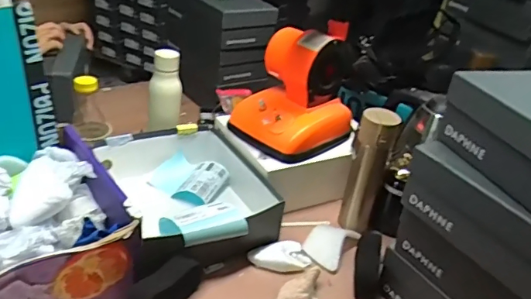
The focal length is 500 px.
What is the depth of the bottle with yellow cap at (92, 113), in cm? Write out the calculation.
Edge pixels: (78, 76), (97, 141)
Physical size ≈ 13.4 cm
Apparent size = √((97 − 78)² + (141 − 76)²) = 68 px
Depth = focal length × physical size ÷ apparent size = 500 × 13.4 ÷ 68 = 98.5 cm
